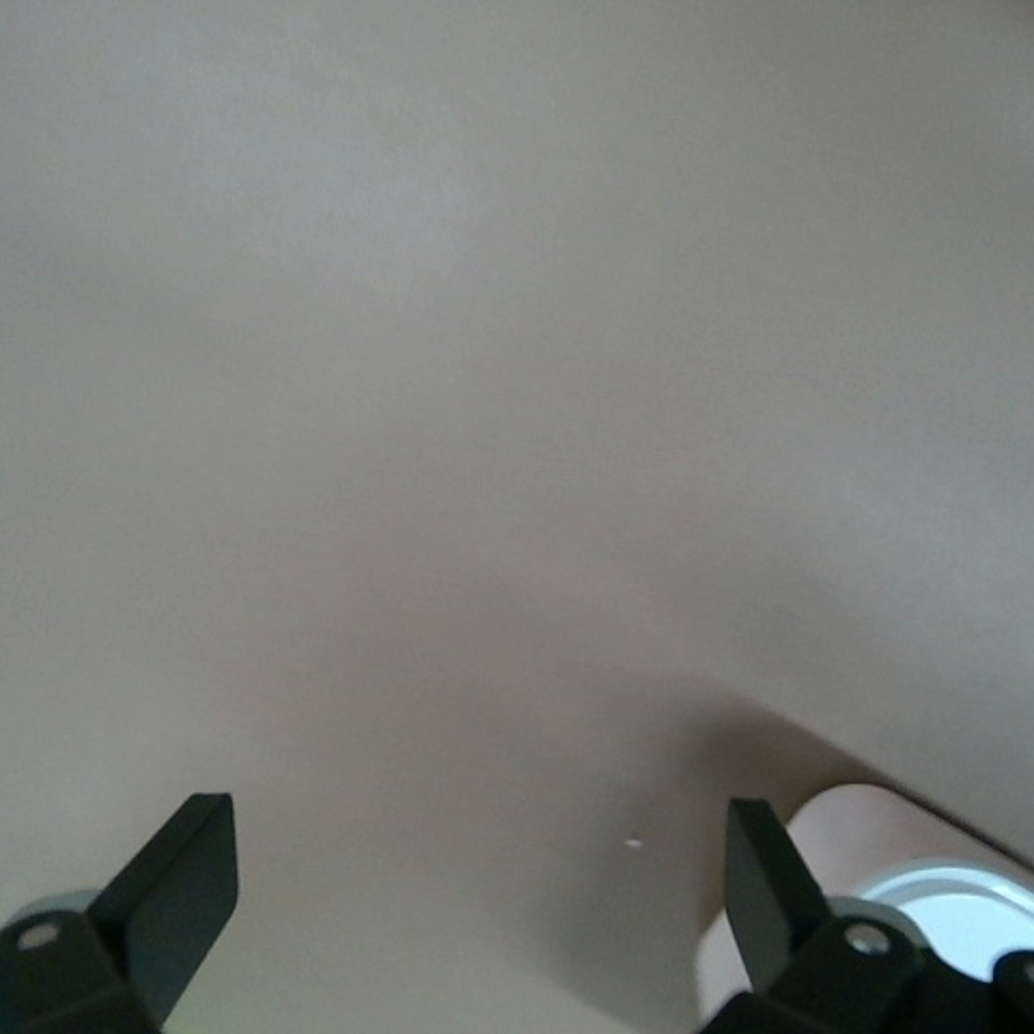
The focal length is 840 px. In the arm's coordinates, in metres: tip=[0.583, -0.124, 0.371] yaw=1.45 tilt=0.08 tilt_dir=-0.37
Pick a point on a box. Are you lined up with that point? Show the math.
Box: pixel (858, 830)
Going straight down, the gripper lands at: (528, 526)
Error right in the image ≈ 0.190 m
Error up in the image ≈ -0.166 m
Image right, in the arm's axes = (cos(yaw), sin(yaw)) = (cos(1.45), sin(1.45)) = (0.121, 0.993)
Image up, in the arm's axes = (-sin(yaw), cos(yaw)) = (-0.993, 0.121)
Move = error right × image right + error up × image up = 0.190 × (0.121, 0.993) + (-0.166) × (-0.993, 0.121) = (0.188, 0.169) m
Goal = tip + move = (0.583, -0.124) + (0.188, 0.169) = (0.771, 0.045) m
Distance to move = √(0.188² + 0.169²) = 0.253 m
Lined up (within 0.02 m)? 0.253 ≥ 0.02, so no
